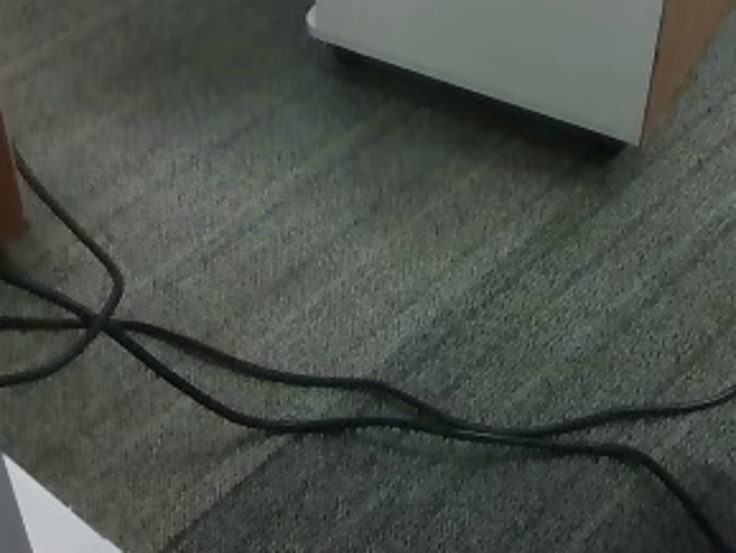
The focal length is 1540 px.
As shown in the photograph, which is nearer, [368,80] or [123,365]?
[123,365]

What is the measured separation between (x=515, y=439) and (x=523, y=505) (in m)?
0.06

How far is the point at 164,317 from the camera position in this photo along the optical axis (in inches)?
51.87

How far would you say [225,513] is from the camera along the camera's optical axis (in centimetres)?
117.9

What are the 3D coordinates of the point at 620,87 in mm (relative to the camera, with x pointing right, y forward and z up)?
(227, 1383, 171)

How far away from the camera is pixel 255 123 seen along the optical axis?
4.870 feet

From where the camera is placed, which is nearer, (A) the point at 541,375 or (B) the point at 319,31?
(A) the point at 541,375

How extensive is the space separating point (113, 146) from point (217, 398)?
0.32 metres

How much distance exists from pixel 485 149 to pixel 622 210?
0.15m

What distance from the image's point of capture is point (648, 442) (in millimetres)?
1217

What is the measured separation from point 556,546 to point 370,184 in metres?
0.42

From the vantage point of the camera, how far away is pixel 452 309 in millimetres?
1317

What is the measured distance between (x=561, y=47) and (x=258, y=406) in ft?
1.41

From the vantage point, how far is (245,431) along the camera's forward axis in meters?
1.23

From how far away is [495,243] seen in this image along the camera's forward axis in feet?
4.50

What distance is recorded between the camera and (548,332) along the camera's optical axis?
1.30 metres

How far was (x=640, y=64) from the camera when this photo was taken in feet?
4.44

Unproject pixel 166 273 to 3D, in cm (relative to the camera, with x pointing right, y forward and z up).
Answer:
(-17.1, 135.0, 0.2)

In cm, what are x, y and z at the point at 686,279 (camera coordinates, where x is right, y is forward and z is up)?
(28.0, 134.0, -0.2)

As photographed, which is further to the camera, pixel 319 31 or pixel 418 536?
pixel 319 31

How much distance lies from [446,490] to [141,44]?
0.61 metres
